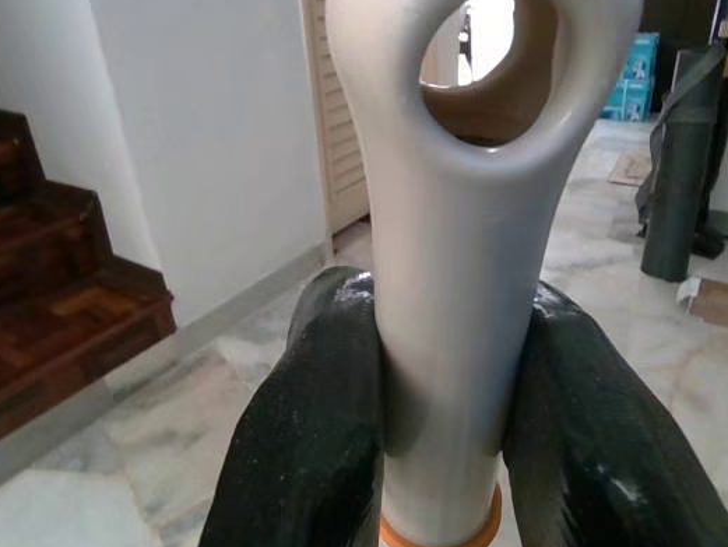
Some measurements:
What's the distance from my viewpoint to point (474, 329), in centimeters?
It's roughly 6.8cm from the lens.
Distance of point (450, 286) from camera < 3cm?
Nope.
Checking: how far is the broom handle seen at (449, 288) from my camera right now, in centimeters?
Close to 6.5cm.
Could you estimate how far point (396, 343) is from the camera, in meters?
0.073m or so.
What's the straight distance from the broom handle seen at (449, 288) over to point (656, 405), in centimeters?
Straight line: 2.8cm.
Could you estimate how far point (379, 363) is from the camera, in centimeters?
Approximately 7.4cm.
